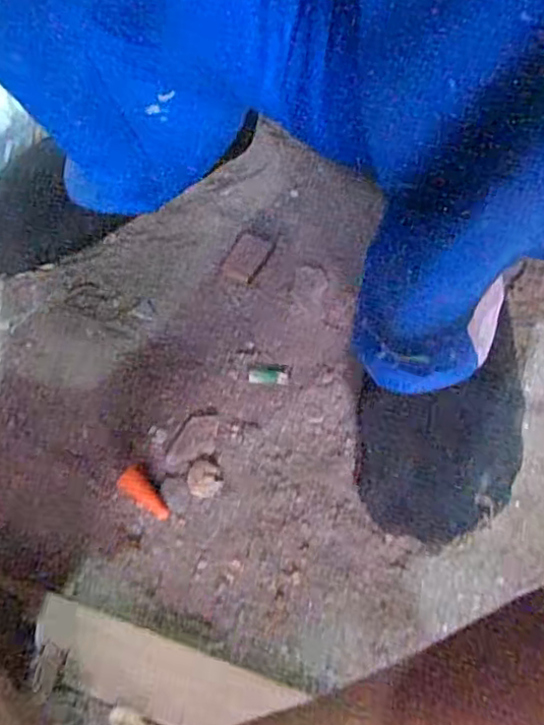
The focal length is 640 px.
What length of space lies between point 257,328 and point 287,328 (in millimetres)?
21

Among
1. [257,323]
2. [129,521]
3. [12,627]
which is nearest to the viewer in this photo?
[12,627]

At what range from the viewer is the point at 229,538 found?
38.4cm

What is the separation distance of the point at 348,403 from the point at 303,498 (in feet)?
0.232

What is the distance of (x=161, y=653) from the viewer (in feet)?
1.159

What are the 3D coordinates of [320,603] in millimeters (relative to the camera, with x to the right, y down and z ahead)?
(27, 136, 373)

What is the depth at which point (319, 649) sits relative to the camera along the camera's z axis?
361 millimetres

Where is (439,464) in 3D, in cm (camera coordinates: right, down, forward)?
(10.3, 6.2, 40.4)

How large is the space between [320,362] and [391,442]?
71mm

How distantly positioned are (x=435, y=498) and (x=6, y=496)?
0.261 m

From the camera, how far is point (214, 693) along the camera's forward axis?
346 mm

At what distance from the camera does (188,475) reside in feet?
1.302

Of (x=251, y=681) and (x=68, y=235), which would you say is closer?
(x=251, y=681)

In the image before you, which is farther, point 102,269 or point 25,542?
point 102,269

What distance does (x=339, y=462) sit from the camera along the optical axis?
0.411 metres

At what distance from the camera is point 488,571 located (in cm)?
39.1

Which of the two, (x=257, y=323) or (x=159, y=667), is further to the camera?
(x=257, y=323)

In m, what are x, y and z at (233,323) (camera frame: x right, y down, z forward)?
(-0.027, -0.027, 0.445)

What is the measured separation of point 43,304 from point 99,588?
20.0cm

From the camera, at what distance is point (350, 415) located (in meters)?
0.423

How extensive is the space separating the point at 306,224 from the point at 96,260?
0.540 feet

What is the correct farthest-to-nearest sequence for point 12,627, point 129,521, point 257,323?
1. point 257,323
2. point 129,521
3. point 12,627

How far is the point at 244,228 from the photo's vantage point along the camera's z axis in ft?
1.598
